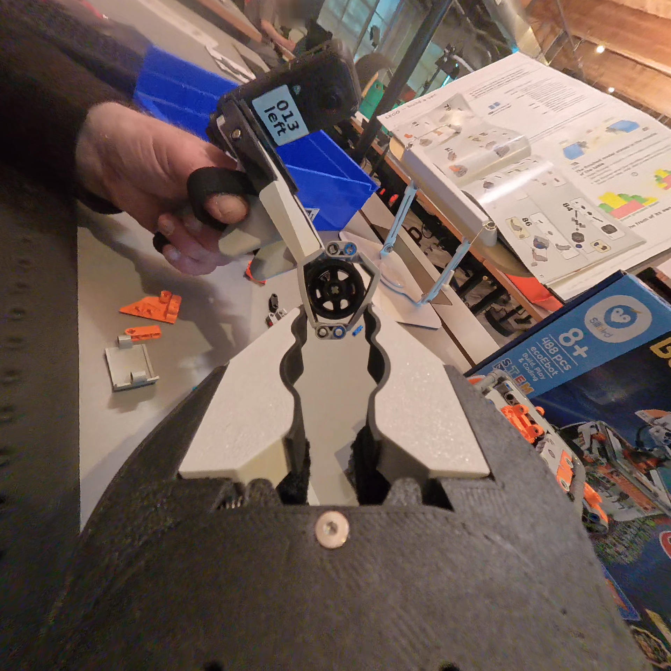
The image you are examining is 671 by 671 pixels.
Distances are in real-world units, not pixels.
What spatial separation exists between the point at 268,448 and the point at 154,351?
0.645ft

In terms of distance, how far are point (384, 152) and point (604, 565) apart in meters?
2.532

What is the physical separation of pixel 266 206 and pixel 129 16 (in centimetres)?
105.9

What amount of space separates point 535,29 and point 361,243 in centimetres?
760.8

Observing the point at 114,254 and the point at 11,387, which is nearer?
the point at 11,387

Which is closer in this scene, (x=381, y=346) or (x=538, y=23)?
(x=381, y=346)

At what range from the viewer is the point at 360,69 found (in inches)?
101.61

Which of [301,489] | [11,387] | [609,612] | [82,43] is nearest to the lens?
[609,612]

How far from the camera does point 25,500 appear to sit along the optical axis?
12.7 centimetres

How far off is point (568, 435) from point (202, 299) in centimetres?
40.9

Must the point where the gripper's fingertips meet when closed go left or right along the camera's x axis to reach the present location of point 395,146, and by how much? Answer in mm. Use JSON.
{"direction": "right", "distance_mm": 98}

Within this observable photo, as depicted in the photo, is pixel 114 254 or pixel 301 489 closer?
pixel 301 489

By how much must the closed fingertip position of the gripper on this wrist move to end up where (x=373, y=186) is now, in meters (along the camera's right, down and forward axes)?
(0.066, -0.247, 0.343)

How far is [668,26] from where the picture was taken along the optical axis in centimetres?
366.4

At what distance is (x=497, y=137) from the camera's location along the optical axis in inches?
15.97

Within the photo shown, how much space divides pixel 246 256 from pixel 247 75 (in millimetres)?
1070

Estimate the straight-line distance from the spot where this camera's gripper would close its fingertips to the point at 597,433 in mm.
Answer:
319

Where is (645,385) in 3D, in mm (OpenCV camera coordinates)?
(285, 46, 259)

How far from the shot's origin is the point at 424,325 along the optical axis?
47.7 centimetres

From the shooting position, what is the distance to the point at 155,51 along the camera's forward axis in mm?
331

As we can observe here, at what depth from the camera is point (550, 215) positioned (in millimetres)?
343

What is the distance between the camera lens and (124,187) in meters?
0.209

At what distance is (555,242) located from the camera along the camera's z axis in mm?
328

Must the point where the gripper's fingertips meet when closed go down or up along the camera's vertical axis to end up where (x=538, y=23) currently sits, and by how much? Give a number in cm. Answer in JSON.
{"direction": "up", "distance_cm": 538.6}

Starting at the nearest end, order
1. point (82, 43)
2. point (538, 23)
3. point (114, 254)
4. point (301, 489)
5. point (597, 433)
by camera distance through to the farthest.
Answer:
point (301, 489), point (114, 254), point (597, 433), point (82, 43), point (538, 23)

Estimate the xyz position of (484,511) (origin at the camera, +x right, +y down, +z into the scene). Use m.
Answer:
(0.030, 0.035, 0.056)

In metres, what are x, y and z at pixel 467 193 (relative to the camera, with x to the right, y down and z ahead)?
(0.173, -0.186, 0.369)
